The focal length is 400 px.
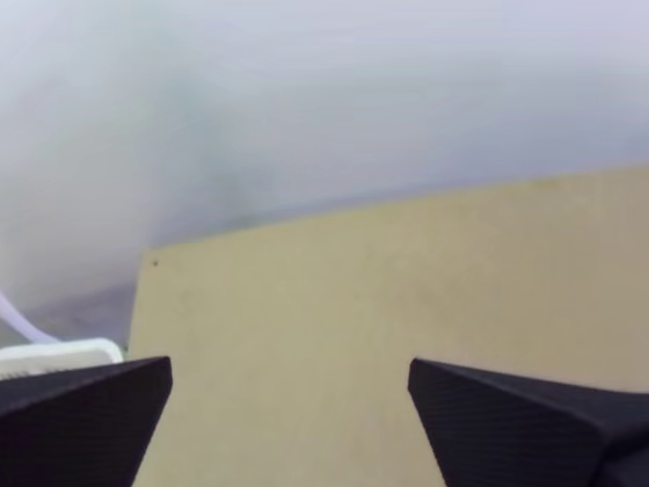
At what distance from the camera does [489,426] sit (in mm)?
70

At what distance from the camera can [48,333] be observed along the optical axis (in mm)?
690

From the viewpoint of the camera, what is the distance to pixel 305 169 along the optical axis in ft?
1.849

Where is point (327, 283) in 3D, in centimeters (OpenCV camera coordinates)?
(0.4, 4.6, 46.3)

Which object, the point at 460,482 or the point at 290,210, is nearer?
the point at 460,482

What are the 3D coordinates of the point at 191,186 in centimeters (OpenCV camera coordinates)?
(-18.7, -8.3, 54.2)

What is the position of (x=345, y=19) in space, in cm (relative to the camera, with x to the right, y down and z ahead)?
(3.0, -25.9, 41.1)

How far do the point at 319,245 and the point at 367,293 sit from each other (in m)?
0.096

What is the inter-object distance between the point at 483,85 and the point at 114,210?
1.854ft

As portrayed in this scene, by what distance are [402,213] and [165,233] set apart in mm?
357

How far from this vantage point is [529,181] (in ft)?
1.740

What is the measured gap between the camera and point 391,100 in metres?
0.505

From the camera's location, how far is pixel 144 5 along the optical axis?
1.128 ft

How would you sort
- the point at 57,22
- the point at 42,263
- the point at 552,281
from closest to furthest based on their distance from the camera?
the point at 57,22 < the point at 552,281 < the point at 42,263

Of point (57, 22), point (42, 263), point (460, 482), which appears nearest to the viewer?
point (460, 482)

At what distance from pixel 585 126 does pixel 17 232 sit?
976mm

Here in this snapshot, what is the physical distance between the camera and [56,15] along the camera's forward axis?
0.315 m

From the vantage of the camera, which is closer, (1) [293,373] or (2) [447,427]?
(2) [447,427]

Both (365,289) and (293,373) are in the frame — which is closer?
(293,373)

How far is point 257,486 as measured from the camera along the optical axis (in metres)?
0.320

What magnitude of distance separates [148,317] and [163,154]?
21.6 centimetres

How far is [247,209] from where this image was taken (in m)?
0.591

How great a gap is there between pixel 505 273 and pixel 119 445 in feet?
1.478
